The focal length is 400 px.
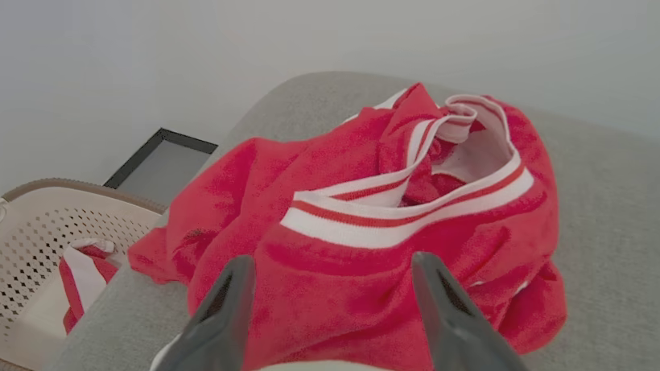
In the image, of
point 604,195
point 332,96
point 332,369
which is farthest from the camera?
point 332,96

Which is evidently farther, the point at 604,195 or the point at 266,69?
the point at 266,69

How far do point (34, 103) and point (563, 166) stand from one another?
2.114ft

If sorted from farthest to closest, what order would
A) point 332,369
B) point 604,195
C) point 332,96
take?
1. point 332,96
2. point 604,195
3. point 332,369

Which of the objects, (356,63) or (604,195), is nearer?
(604,195)

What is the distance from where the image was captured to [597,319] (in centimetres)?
20.5

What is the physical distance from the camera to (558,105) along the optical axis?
0.455 meters

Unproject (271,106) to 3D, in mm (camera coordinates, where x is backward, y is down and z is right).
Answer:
(-354, -70, -52)

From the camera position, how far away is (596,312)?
0.681 ft

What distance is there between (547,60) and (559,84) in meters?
0.033

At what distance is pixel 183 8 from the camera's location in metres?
0.547

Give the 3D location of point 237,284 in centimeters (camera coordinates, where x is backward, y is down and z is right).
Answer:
(-8.5, 2.2, -2.0)

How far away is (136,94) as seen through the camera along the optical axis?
2.291 ft

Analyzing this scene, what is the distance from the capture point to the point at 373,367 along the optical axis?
13.7 cm

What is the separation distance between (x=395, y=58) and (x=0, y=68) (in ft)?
1.612

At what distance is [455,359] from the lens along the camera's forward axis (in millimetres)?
74

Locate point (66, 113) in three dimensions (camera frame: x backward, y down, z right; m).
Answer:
(-0.594, -0.109, -0.397)

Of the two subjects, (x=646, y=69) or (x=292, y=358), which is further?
(x=646, y=69)

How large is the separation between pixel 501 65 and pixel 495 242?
359 millimetres

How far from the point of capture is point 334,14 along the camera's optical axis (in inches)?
18.68

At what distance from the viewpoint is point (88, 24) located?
569 millimetres

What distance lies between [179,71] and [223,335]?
2.103 ft

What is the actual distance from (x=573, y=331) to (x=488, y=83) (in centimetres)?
33.7
